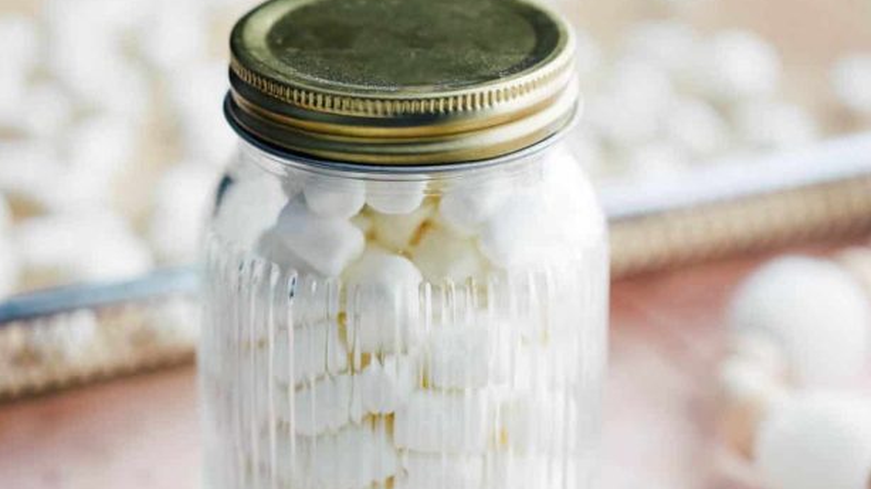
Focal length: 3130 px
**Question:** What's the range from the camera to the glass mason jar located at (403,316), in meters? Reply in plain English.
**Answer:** The glass mason jar located at (403,316) has a depth from the camera of 0.62 m.

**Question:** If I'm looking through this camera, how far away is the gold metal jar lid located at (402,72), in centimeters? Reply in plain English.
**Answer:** The camera sees the gold metal jar lid located at (402,72) at a depth of 62 cm.

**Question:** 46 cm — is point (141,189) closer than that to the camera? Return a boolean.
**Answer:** False

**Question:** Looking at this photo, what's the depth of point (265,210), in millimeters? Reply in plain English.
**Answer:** Point (265,210) is at a depth of 639 mm.

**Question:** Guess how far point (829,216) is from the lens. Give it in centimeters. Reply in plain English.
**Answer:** From where the picture was taken, point (829,216) is about 80 cm away.

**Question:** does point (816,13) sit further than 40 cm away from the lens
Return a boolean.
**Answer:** True

